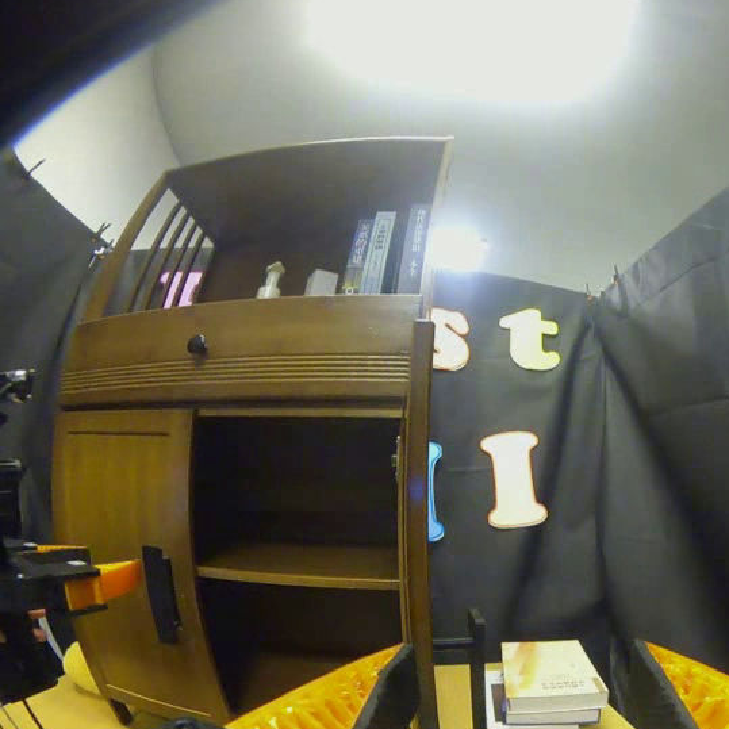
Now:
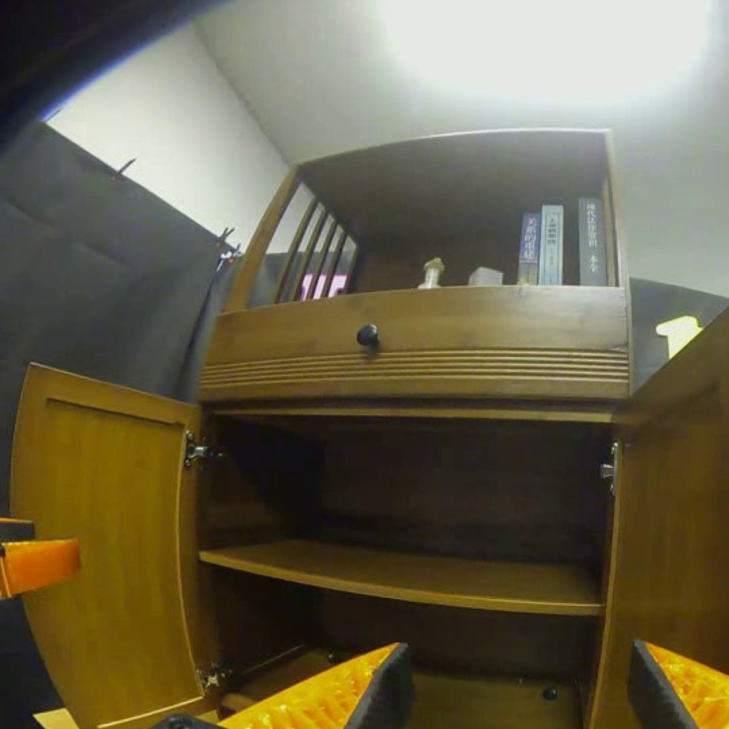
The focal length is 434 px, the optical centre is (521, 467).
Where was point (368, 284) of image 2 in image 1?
[217, 284]
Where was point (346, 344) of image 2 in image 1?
[180, 352]
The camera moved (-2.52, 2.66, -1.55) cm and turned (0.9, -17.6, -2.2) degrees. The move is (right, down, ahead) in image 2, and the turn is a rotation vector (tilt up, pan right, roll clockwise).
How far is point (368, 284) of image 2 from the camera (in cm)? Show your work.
In image 1: (217, 284)
Lens distortion: too large to triangulate
Depth by eye ≈ 86.9 cm
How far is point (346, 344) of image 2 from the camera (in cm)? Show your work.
In image 1: (180, 352)
Lens distortion: too large to triangulate
Depth by eye ≈ 38.5 cm
